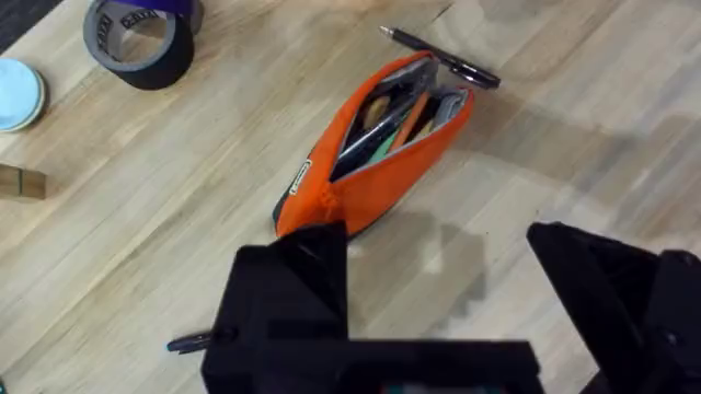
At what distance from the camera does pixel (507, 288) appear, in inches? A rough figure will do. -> 16 in.
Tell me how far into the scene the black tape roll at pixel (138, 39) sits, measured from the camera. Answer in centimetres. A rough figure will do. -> 45 cm.
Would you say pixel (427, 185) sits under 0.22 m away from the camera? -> No.
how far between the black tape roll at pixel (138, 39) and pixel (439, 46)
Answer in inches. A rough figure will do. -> 13 in.
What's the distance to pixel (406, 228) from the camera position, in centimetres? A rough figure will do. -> 42 cm.
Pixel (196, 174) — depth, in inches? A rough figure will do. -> 17 in.
